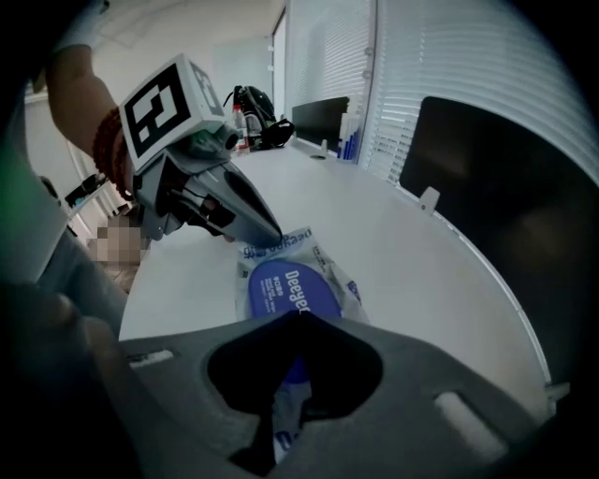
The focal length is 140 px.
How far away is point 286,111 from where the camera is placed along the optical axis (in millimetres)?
1035

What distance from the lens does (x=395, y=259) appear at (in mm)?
179

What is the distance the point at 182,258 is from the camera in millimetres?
170

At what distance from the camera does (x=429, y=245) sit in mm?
197

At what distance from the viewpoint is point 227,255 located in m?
0.178

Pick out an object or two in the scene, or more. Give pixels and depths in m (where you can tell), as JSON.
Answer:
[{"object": "black bag", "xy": [257, 102]}, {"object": "round blue plastic lid", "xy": [285, 291], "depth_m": 0.131}]

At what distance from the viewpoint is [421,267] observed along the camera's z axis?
16.9 cm

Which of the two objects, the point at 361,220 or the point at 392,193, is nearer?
the point at 361,220

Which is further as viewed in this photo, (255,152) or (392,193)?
(255,152)

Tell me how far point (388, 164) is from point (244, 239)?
44.8 centimetres

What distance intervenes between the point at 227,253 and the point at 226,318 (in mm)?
89

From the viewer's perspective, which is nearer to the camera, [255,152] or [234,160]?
[234,160]

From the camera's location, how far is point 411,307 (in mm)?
131

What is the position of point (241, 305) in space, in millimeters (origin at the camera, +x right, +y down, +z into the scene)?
(-62, 70, 132)

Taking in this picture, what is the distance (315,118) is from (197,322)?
886 millimetres

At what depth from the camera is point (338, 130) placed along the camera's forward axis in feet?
1.603

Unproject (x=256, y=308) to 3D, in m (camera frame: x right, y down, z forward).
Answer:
(-0.042, 0.066, 0.122)

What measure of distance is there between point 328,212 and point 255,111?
31.94 inches
